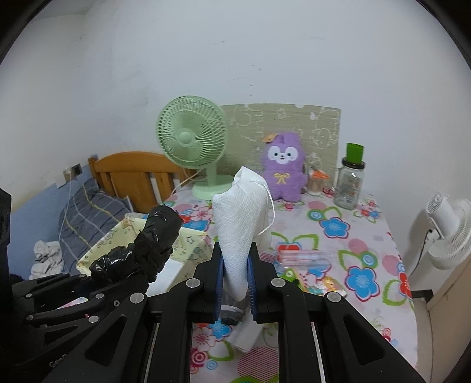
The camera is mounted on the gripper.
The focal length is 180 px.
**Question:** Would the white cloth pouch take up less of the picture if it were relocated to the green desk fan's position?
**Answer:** Yes

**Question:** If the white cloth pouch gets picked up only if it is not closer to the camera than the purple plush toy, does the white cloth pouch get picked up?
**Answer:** No

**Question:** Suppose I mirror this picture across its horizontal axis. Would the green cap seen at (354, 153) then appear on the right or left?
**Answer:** Right

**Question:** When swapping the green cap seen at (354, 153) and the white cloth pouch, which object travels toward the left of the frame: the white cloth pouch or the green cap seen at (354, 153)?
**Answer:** The green cap

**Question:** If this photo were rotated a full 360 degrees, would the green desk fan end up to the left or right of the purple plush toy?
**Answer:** Left

